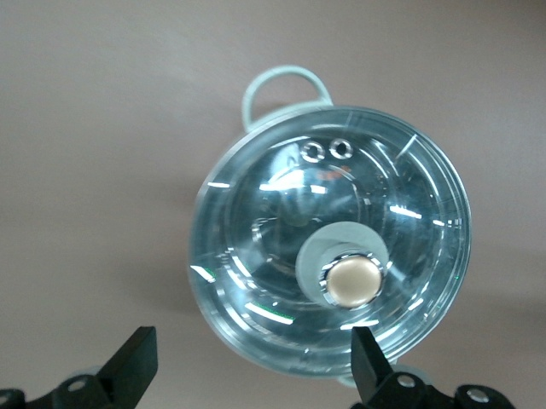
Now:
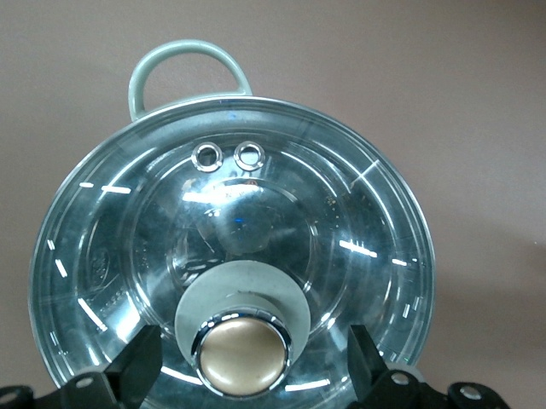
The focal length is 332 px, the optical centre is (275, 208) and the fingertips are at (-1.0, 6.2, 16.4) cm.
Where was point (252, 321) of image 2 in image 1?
[359, 258]
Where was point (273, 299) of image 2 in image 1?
[364, 246]
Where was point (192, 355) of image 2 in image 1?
[320, 284]
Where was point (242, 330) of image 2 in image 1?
[354, 264]
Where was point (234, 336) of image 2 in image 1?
[349, 268]
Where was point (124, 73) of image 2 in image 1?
[204, 85]
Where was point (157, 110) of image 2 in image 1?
[271, 120]
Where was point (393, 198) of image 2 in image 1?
[437, 171]
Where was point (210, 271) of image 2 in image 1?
[320, 230]
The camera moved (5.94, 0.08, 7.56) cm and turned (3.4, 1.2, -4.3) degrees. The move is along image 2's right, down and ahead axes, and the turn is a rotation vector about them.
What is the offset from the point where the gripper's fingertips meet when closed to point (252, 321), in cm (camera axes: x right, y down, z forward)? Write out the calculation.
Same point in image 1: (359, 258)
Lens distortion: small
Without the rotation = (359, 258) rotated by (-3.4, -1.2, 4.3) degrees = (348, 284)
Disparity in x = 348 - 252 = 96 px
Pixels from centre = 348 - 275 = 73 px
Depth = (focal length * move right - pixels from centre * move ahead) / disparity = (332 * 5.94 - 73 * 7.56) / 96 = (1972.08 - 551.88) / 96 = 1420.2 / 96 = 14.8 cm
Right of the camera = (x - centre x) * depth / focal length = (252 - 275) * 14.8 / 332 = -1.0 cm
Down from the camera = (y - centre y) * depth / focal length = (321 - 208) * 14.8 / 332 = 5.0 cm
From the fingertips = (right, down, depth) - fingertips = (-1.0, 5.0, 14.8) - (-1.0, 6.2, 16.4) = (0.0, -1.2, -1.6) cm
Is that point where the fingertips would close? maybe
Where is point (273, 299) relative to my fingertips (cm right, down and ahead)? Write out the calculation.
Same point in image 1: (364, 246)
Lens distortion: small
Without the rotation = (364, 246) rotated by (-3.4, -1.2, 4.3) degrees = (354, 272)
Disparity in x = 354 - 273 = 81 px
Pixels from centre = 354 - 275 = 79 px
Depth = (focal length * move right - pixels from centre * move ahead) / disparity = (332 * 5.94 - 79 * 7.56) / 81 = (1972.08 - 597.24) / 81 = 1374.84 / 81 = 17.0 cm
Right of the camera = (x - centre x) * depth / focal length = (273 - 275) * 17.0 / 332 = -0.1 cm
Down from the camera = (y - centre y) * depth / focal length = (299 - 208) * 17.0 / 332 = 4.7 cm
From the fingertips = (right, down, depth) - fingertips = (-0.1, 4.7, 17.0) - (-1.0, 6.2, 16.4) = (0.9, -1.5, 0.6) cm
Is that point where the fingertips would close? maybe
